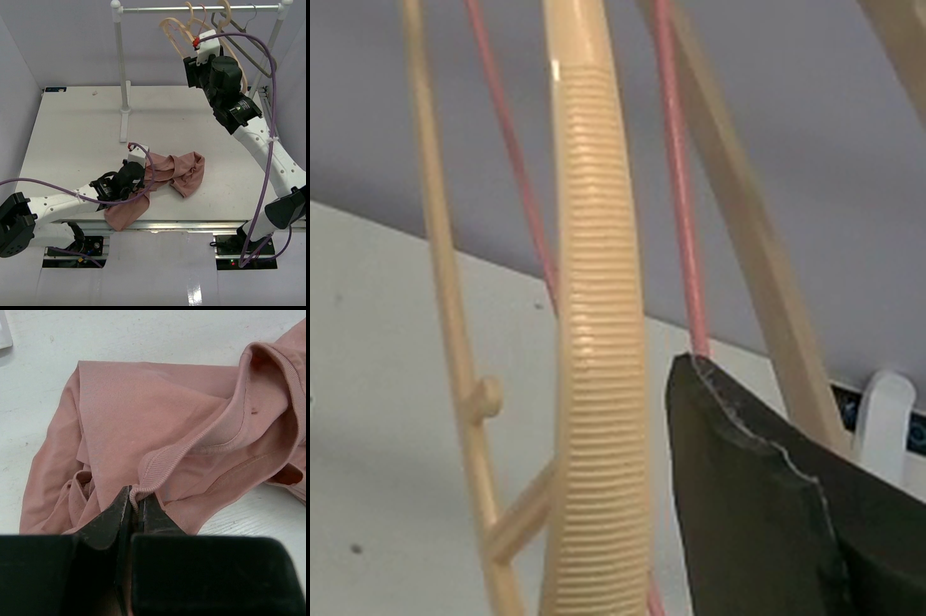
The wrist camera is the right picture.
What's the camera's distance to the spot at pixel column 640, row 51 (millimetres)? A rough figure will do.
From the viewpoint of this photo, the spot at pixel column 640, row 51 is 536 mm away.

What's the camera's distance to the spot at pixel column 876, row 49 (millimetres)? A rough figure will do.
From the viewpoint of this photo, the spot at pixel column 876, row 49 is 522 mm away.

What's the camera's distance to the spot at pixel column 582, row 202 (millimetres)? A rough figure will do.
From the viewpoint of this photo, the spot at pixel column 582, row 202 is 130 mm away.

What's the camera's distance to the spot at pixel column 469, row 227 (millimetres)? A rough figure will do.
From the viewpoint of this photo, the spot at pixel column 469, row 227 is 668 mm away.

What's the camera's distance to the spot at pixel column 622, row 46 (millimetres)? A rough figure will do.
From the viewpoint of this photo, the spot at pixel column 622, row 46 is 538 mm away.

